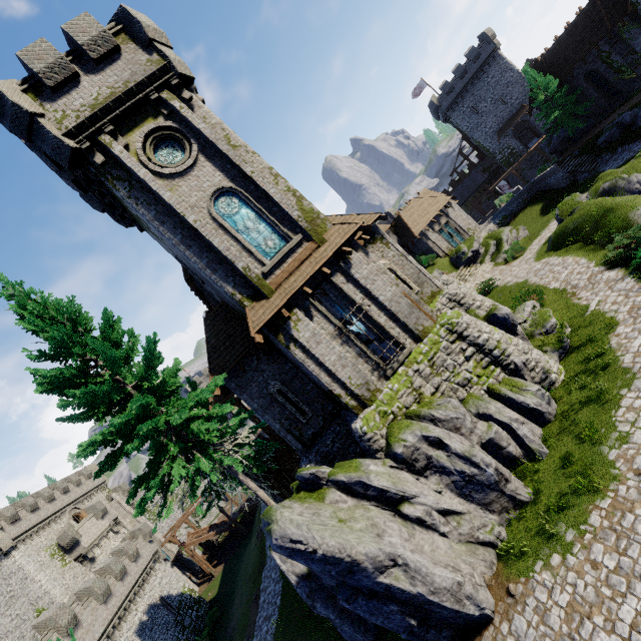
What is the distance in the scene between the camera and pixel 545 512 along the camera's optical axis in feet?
32.9

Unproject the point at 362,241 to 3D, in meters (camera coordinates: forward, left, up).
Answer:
(16.17, -2.10, 3.97)

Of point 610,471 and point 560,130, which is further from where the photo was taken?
point 560,130

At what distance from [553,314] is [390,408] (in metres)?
10.2

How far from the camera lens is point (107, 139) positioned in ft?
44.6

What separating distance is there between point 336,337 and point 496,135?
5604cm

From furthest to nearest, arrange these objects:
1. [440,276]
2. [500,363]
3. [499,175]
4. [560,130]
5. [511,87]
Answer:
[499,175]
[511,87]
[560,130]
[440,276]
[500,363]

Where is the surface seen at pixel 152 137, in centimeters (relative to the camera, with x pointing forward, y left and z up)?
(1438, 752, 820)

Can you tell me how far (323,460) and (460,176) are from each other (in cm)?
5946

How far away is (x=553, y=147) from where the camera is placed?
1415 inches

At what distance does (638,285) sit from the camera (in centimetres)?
1396

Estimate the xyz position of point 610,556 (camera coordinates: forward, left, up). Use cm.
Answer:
(808, -731, -594)

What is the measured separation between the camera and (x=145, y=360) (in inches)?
454

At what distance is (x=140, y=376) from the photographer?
38.8 feet

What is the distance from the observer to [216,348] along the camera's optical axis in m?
16.4

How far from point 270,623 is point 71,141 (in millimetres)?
31303

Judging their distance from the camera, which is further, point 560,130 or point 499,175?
point 499,175

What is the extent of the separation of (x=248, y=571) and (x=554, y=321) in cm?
3464

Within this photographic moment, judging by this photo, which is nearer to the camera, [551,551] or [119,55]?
[551,551]

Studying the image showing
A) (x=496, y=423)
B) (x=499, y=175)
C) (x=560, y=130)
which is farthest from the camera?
(x=499, y=175)

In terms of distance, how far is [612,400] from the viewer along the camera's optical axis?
36.2ft

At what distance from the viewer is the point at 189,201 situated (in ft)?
46.3

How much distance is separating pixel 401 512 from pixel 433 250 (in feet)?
100
